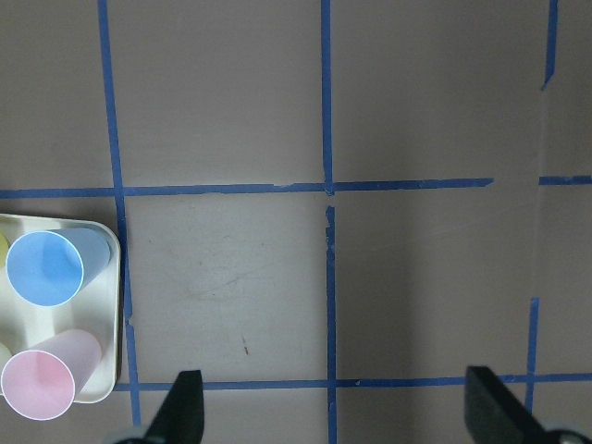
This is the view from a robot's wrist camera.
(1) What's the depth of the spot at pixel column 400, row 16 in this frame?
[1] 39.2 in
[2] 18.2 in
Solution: 2
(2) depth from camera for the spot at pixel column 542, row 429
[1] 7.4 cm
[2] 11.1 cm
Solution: 2
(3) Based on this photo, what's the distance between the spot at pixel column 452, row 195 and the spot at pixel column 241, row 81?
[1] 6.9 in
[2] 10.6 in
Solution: 2
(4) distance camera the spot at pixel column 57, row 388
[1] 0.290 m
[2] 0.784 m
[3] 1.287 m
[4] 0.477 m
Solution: 4
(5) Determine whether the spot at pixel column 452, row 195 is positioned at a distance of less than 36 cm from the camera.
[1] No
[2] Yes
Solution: 1
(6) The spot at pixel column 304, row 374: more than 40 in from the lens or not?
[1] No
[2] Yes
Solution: 1
